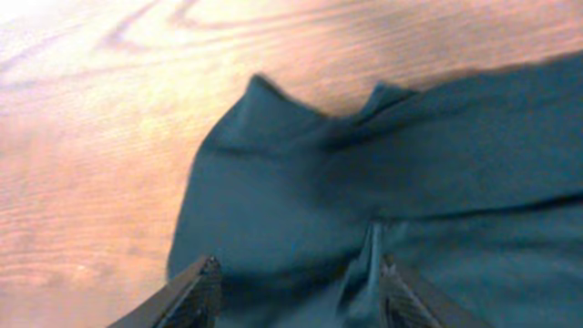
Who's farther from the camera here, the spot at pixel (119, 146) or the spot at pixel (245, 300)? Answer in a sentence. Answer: The spot at pixel (119, 146) is more distant.
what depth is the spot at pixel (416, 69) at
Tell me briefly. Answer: 234 mm or so.
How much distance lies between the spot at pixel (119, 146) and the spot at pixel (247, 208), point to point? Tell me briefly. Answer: About 154 mm apart.
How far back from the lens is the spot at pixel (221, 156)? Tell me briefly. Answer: Maybe 260 mm.
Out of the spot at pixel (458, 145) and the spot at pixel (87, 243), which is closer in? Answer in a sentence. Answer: The spot at pixel (458, 145) is in front.
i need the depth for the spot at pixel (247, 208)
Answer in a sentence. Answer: I'd estimate 243 mm.
